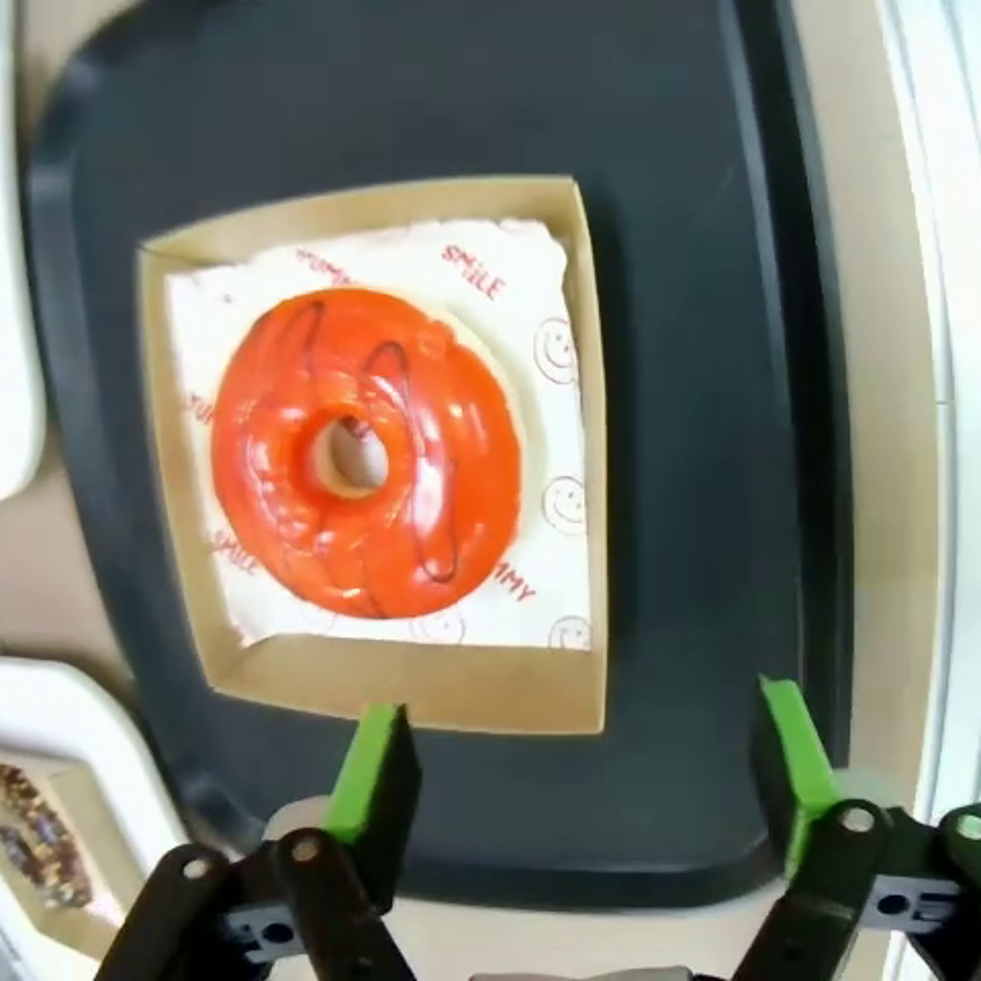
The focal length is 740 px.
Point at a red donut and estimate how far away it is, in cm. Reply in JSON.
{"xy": [407, 546], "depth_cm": 20.5}
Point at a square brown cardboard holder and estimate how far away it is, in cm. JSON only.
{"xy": [475, 689], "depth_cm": 23.0}
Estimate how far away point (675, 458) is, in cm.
20.8
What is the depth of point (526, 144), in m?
0.193
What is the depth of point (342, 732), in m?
0.262
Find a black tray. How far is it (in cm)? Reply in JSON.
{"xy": [189, 113], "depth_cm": 21.2}
